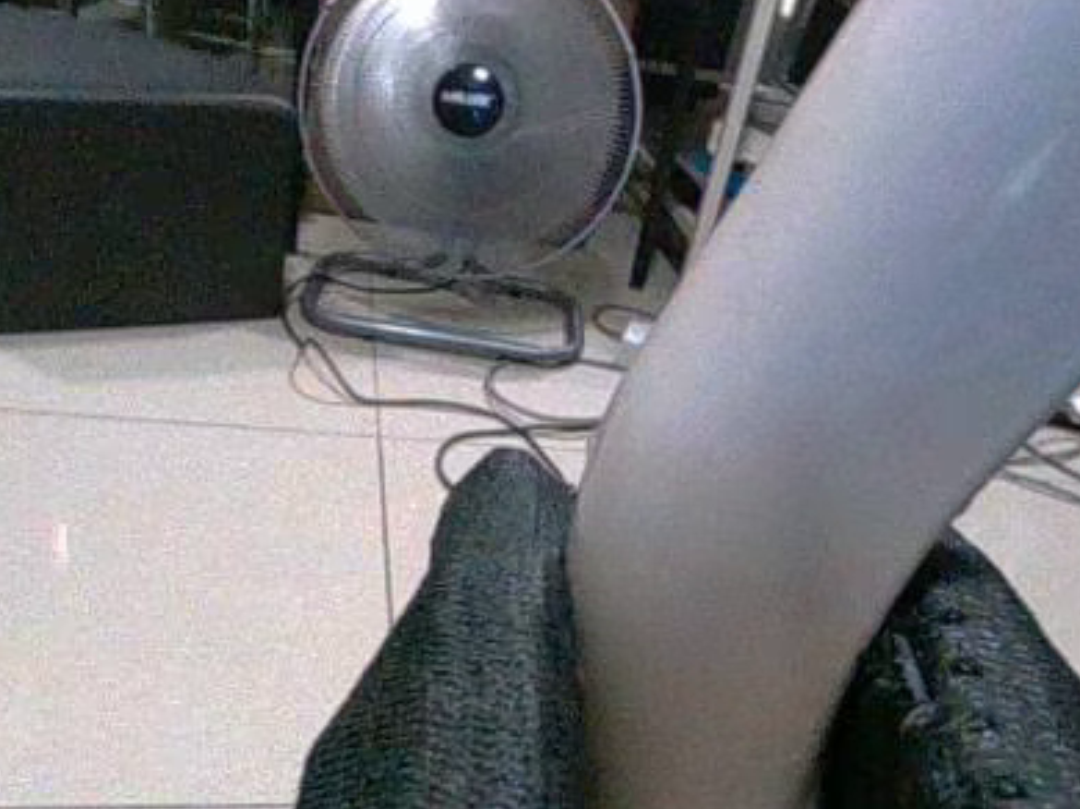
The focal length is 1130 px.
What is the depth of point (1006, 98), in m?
0.06
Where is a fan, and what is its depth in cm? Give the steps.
Location: (469, 70)
Edge pixels: (303, 114), (629, 165)
Span in pixels = √((629 - 303)² + (165 - 114)²) = 330 px
Actual span ≈ 39.8 cm
Depth = focal length × actual span / span in pixels = 1130 × 39.8 / 330 = 136.3 cm
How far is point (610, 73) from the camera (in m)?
1.36
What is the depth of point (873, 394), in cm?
6.4
